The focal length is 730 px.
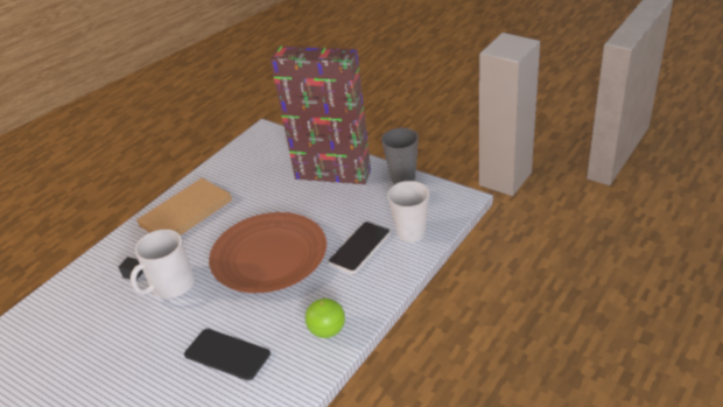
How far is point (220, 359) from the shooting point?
1.351 meters

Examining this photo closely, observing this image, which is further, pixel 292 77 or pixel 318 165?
pixel 318 165

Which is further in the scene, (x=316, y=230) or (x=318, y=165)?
(x=318, y=165)

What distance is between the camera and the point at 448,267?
2594mm

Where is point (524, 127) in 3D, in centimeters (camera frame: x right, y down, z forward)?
(60.8, -28.4, 272.5)

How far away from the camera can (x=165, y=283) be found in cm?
147.5

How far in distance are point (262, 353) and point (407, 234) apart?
1.296 ft

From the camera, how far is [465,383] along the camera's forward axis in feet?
7.233

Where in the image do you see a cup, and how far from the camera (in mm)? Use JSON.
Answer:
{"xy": [409, 217], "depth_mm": 1497}

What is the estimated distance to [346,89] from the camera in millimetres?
1564

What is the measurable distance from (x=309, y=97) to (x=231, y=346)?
0.562 m

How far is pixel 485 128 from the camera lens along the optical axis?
8.993 feet

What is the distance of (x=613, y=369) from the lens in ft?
7.164

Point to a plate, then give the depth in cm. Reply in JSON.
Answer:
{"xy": [267, 252], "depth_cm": 157.0}

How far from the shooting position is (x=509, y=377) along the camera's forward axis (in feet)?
7.229

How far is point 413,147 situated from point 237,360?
0.610m

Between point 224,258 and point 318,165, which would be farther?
point 318,165

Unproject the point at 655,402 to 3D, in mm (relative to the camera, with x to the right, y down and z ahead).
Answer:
(859, 582, 2076)

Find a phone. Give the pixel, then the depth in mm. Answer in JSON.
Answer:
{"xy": [227, 353], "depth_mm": 1360}

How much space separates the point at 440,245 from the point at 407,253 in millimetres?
72
